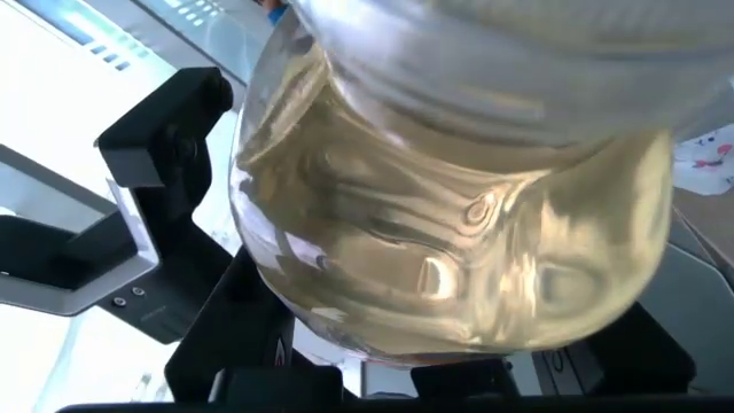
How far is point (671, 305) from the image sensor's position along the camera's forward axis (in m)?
1.041

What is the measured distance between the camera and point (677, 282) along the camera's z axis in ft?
3.505

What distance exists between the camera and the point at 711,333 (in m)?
0.942

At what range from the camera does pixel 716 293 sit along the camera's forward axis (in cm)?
98.5

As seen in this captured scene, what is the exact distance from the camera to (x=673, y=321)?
101.1 cm
